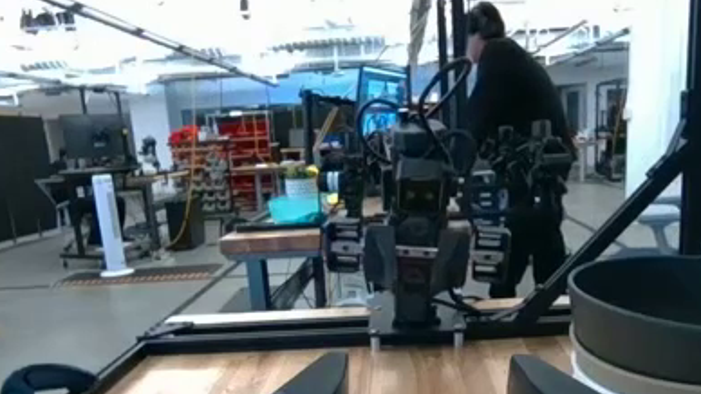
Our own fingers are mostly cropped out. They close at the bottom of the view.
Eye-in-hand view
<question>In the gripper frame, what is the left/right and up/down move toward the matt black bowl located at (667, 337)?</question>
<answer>It's 11.1 centimetres to the right and 5.3 centimetres down.</answer>
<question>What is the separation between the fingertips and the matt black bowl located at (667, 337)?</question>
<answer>The gap is 18.0 centimetres.</answer>
